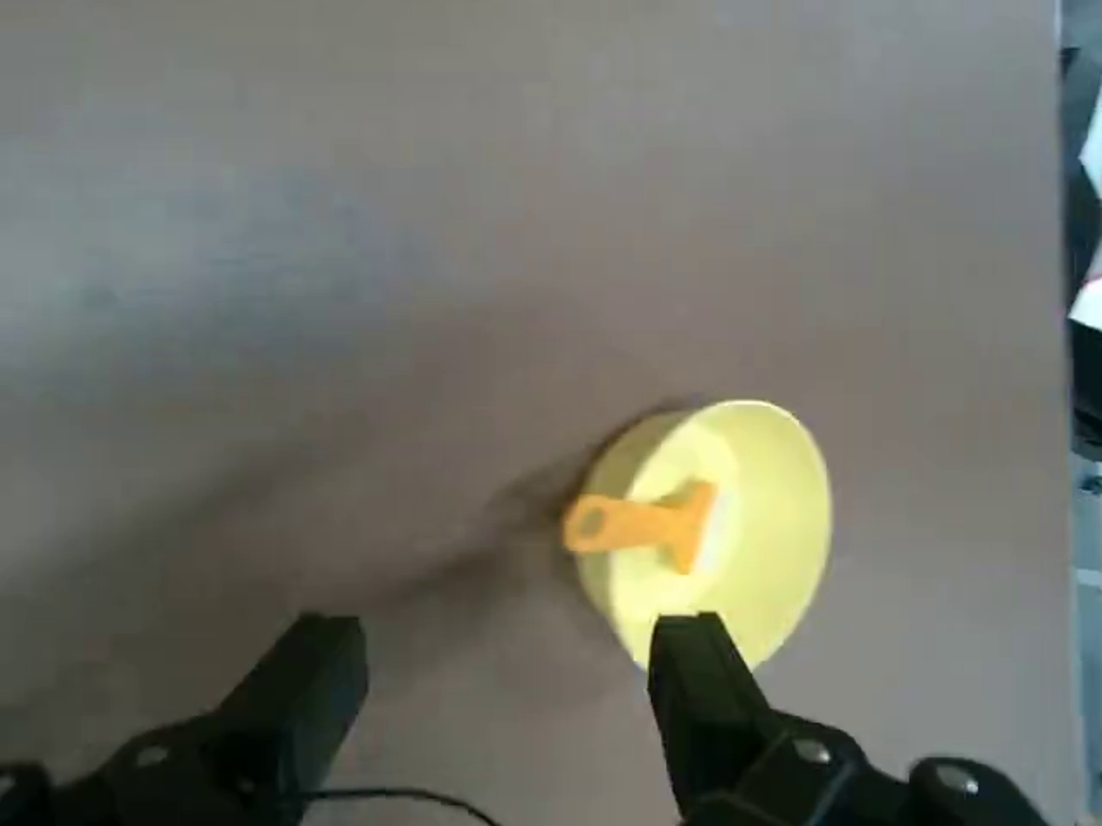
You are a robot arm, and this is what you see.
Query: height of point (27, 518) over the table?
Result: 0.000 m
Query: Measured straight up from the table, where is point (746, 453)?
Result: 0.020 m
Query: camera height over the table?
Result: 0.231 m
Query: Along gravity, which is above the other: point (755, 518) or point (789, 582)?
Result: Point (789, 582)
